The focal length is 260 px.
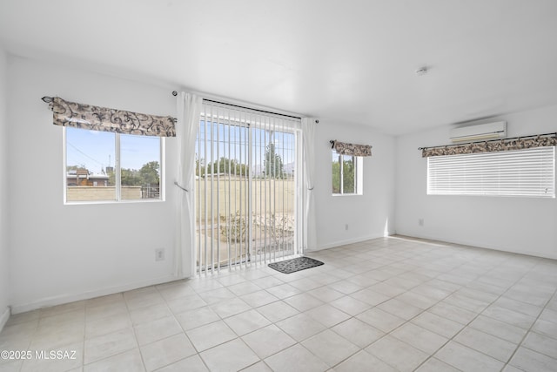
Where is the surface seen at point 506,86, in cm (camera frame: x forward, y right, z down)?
(324, 288, -126)

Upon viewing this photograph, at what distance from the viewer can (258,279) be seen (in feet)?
11.0

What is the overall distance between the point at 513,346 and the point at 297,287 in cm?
193

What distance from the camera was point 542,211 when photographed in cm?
423

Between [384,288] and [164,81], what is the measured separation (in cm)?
360

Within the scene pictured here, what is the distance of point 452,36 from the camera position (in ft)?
7.08

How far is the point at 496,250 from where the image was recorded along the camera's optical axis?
4699mm

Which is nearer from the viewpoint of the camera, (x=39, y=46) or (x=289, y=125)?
(x=39, y=46)

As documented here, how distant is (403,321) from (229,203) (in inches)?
98.7

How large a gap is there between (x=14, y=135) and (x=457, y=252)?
634 centimetres

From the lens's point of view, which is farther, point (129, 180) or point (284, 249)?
point (284, 249)

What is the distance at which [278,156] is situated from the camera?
14.0 feet

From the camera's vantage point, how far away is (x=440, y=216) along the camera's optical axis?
18.0 feet

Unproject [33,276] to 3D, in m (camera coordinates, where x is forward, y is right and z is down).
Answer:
(2.51, -2.40, 0.89)

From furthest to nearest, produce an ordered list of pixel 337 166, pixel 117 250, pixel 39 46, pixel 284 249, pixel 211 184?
1. pixel 337 166
2. pixel 284 249
3. pixel 211 184
4. pixel 117 250
5. pixel 39 46

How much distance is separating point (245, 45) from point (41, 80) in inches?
82.4

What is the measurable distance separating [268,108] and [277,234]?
2.08m

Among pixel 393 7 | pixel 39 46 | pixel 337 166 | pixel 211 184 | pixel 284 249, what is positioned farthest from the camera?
pixel 337 166

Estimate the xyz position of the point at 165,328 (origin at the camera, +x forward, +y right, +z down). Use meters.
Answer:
(2.21, -0.97, 1.23)

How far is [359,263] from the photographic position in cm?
401

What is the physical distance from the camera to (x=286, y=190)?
444 cm

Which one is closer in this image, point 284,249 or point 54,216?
point 54,216

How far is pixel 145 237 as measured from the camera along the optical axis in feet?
10.2
